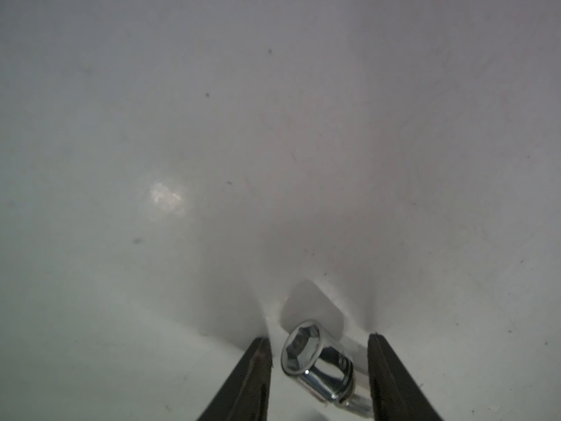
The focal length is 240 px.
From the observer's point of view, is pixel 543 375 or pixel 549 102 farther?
pixel 543 375

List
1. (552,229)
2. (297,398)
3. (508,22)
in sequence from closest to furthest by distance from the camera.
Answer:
(508,22) → (552,229) → (297,398)

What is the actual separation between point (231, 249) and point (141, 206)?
28 millimetres

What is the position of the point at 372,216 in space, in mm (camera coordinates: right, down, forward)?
(32, 2, 78)

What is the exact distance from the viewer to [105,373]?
97 millimetres

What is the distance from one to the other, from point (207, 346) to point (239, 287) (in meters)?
0.029

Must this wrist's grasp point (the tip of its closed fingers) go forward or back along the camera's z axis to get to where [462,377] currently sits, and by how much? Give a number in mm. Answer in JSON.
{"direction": "forward", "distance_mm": 18}

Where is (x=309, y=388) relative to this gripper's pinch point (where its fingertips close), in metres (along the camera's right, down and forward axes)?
(-0.001, 0.010, -0.010)

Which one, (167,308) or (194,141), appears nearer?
(194,141)

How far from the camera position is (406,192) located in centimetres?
7.5

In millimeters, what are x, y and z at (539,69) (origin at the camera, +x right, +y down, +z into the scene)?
(78, -40, 62)

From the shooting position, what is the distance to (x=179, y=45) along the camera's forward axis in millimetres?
59

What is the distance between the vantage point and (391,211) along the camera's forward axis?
0.078 metres

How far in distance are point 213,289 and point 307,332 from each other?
3.9 centimetres

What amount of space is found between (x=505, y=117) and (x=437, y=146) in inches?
0.91

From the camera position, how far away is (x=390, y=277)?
0.289ft

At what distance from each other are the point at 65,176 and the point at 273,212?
5.5cm

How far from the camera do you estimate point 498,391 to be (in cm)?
11.8

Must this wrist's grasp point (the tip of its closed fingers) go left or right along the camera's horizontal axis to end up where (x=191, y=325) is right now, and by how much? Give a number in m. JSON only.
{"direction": "left", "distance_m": 0.044}

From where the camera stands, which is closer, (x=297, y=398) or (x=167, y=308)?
(x=167, y=308)

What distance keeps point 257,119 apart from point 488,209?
0.086 metres

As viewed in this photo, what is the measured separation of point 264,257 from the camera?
8.3 cm

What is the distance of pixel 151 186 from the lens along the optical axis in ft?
0.235

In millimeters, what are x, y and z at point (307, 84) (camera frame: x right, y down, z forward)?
(8, -32, 63)

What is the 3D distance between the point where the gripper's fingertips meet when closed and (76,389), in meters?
0.088

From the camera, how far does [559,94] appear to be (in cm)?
6.4

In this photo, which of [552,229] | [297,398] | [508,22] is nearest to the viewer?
[508,22]
